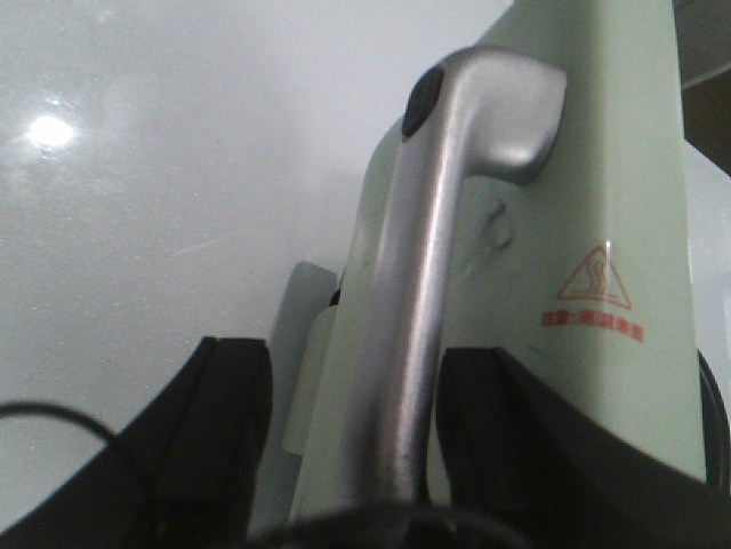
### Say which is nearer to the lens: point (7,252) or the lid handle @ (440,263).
lid handle @ (440,263)

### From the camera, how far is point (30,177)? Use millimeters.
284

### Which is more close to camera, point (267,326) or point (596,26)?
point (596,26)

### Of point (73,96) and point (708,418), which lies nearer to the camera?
point (73,96)

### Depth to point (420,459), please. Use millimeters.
108

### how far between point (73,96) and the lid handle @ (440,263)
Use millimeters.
265

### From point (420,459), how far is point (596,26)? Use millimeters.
133

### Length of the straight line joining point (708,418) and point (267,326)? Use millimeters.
373

